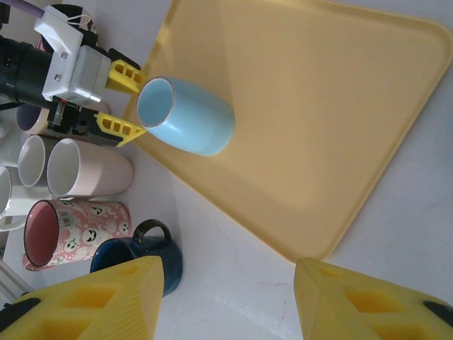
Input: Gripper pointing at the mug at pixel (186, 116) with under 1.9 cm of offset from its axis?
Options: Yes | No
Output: No
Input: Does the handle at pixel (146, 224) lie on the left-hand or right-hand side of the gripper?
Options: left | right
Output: left
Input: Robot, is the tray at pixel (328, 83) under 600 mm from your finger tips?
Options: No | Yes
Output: Yes
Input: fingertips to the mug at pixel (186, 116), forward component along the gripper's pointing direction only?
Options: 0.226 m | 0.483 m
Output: 0.226 m
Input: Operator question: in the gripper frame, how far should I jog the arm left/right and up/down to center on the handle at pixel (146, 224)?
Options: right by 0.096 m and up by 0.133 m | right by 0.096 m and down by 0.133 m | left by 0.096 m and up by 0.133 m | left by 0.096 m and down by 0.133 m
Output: left by 0.096 m and down by 0.133 m
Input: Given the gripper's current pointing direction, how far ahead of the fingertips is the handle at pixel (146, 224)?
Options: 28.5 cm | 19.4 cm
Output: 19.4 cm
